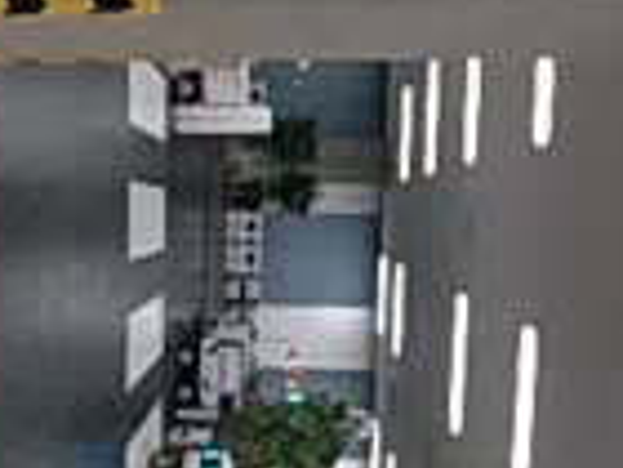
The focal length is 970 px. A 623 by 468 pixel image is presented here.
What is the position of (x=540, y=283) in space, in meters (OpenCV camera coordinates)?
(1.426, 0.329, 6.415)

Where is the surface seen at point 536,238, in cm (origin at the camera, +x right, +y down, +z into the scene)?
(142.2, 4.8, 656.3)

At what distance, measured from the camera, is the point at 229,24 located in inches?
89.62

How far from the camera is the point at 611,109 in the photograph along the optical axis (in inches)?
205.20

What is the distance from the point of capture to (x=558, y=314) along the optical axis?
5.93 meters

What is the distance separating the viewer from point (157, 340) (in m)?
7.99

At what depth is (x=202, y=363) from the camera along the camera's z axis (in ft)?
31.57

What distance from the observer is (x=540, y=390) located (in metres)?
6.26

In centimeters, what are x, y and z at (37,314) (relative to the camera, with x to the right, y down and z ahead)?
(-127.0, 36.9, 433.2)

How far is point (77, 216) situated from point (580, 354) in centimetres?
284.8

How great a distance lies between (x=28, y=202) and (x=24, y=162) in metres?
0.18

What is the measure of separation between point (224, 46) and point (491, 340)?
5511mm

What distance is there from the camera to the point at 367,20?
2.28 meters

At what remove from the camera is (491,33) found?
8.116ft

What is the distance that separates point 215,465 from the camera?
7515mm
